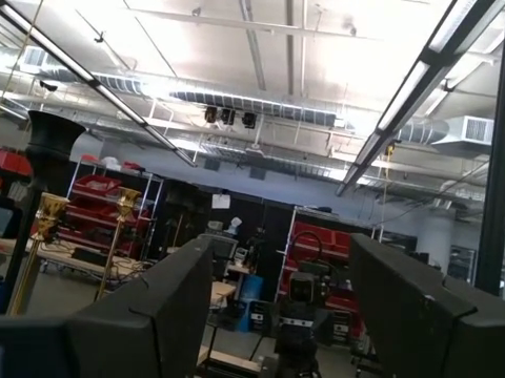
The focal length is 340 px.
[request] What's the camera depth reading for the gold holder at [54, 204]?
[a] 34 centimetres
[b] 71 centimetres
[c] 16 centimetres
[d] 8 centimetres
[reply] a
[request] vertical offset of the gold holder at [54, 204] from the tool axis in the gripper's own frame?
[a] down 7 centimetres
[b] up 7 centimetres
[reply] a
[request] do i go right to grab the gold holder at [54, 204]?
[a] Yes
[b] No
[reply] b
